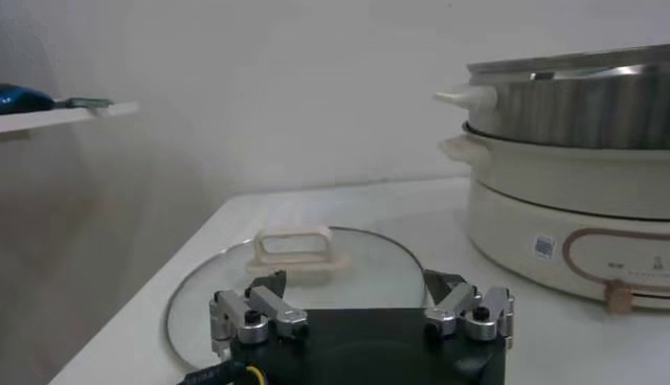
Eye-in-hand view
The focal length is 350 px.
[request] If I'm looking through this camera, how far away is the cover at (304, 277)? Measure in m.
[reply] 0.402
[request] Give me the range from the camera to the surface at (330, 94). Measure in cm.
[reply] 67.3
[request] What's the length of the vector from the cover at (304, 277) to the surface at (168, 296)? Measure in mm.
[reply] 158
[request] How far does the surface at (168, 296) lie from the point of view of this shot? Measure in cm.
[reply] 39.3
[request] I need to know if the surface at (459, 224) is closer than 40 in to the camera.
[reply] yes
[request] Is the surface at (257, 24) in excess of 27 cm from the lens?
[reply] yes
